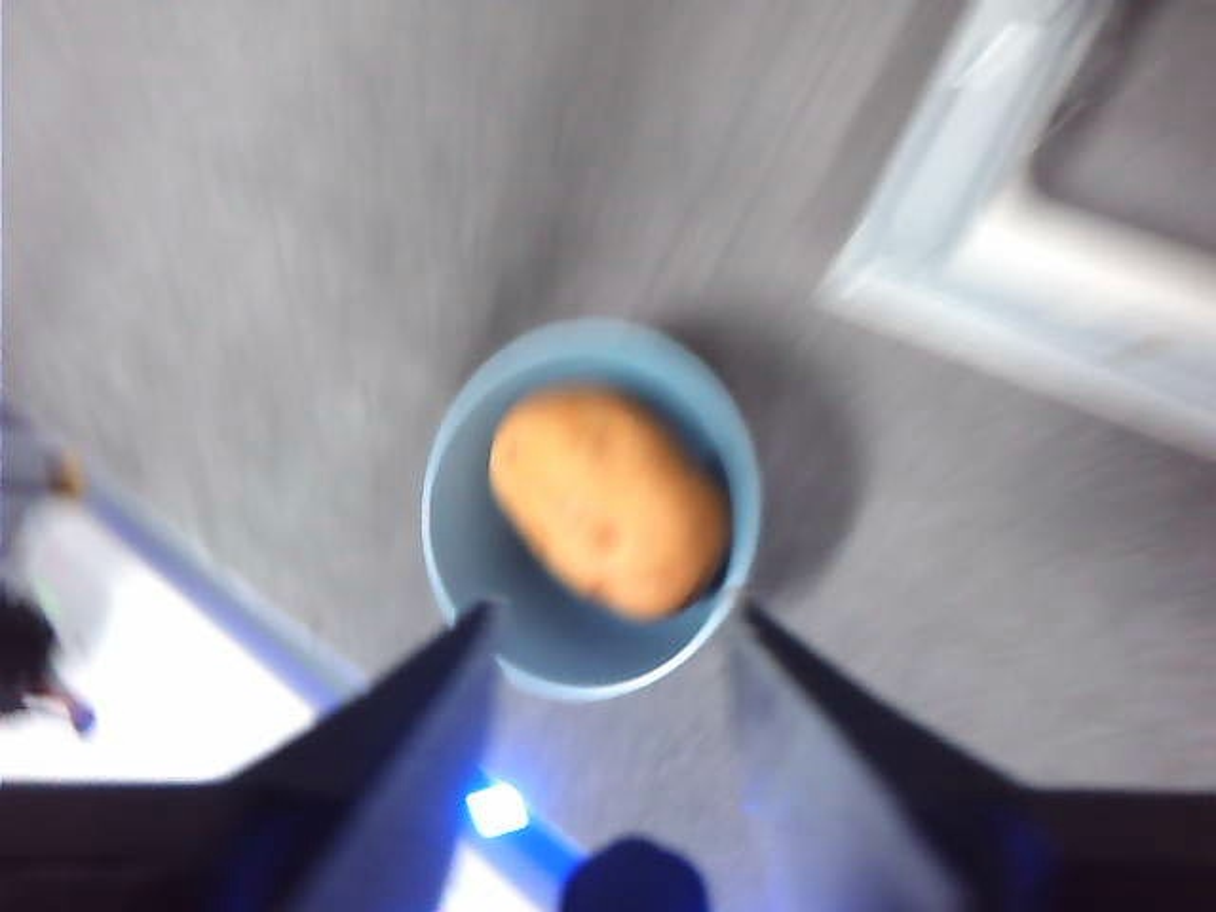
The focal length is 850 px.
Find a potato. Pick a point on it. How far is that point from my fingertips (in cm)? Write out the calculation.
Where the fingertips would meet: at (622, 618), depth ≈ 13.4 cm
Potato: at (614, 508), depth ≈ 27.0 cm
Forward = object depth - fingertip depth = 27.0 - 13.4 = 13.6 cm
Right of the fingertips ≈ -0.3 cm
Down from the fingertips ≈ -0.9 cm
Straight-line distance = √(forward² + right² + down²) = √(13.6² + (-0.3)² + (-0.9)²) = 13.6 cm
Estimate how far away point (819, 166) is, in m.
0.317
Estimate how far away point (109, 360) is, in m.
0.460
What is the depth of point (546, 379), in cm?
30.1
